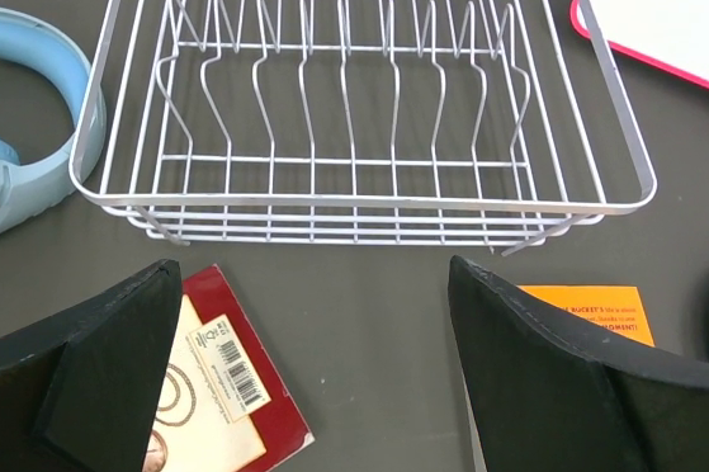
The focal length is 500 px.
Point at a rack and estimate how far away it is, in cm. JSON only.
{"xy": [332, 72], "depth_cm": 42.4}
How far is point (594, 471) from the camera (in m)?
0.070
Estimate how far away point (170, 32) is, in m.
0.436
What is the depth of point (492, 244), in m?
0.360
